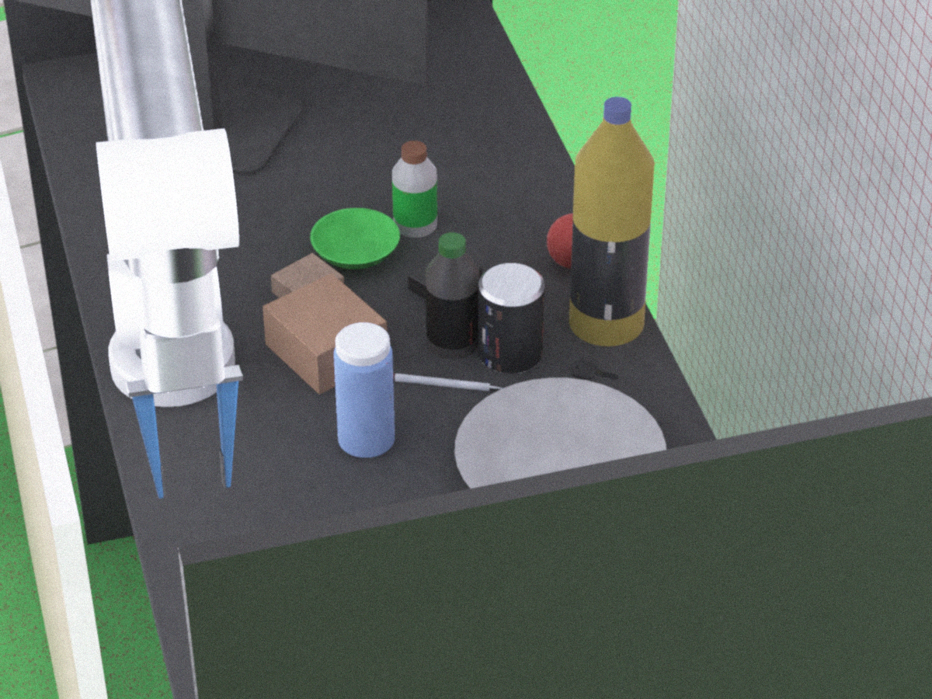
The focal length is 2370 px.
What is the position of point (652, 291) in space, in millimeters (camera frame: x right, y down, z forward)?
(334, -104, 4242)

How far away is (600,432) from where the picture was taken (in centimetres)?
262.8

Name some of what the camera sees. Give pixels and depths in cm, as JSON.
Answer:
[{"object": "plate", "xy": [551, 430], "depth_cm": 262.9}, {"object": "box", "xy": [314, 327], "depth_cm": 267.5}]

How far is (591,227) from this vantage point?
8.642 ft

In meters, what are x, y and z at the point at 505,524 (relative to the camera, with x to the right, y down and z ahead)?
(0.031, 0.136, 1.837)

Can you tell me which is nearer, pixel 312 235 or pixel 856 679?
pixel 856 679

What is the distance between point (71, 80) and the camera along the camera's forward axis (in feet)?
10.289

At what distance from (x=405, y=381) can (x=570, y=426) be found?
0.653ft

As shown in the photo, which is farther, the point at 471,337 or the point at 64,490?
the point at 471,337

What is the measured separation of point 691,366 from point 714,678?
1671 mm

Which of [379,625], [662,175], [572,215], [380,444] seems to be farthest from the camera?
[662,175]

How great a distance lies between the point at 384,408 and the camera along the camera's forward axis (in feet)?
8.393

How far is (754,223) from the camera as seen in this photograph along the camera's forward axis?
3274 mm

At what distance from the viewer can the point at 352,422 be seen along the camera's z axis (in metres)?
2.564

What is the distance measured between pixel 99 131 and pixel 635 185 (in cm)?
80.8

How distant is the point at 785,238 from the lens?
3163 millimetres

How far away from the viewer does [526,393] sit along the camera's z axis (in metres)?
2.654

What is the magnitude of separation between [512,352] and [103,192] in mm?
699
